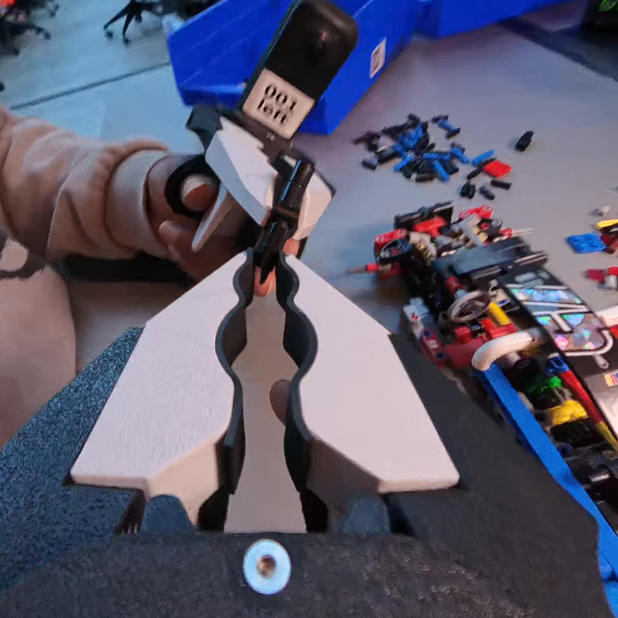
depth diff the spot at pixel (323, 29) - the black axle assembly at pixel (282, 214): 0.09 meters
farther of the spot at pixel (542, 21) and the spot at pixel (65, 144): The spot at pixel (542, 21)
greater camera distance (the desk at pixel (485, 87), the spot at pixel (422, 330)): The desk at pixel (485, 87)
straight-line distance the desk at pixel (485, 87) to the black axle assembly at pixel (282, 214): 0.44 meters
